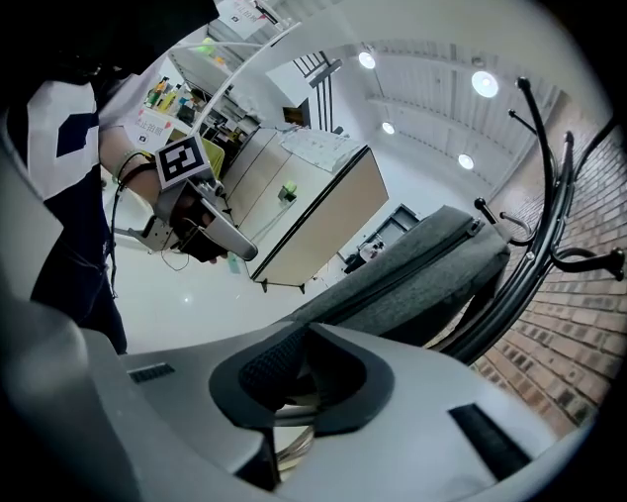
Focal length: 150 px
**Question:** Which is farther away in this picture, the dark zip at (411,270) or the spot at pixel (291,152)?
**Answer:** spot at pixel (291,152)

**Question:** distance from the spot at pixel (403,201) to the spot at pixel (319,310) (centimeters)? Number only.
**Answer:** 538.5

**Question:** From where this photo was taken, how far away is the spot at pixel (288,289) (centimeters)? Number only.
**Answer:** 202.1

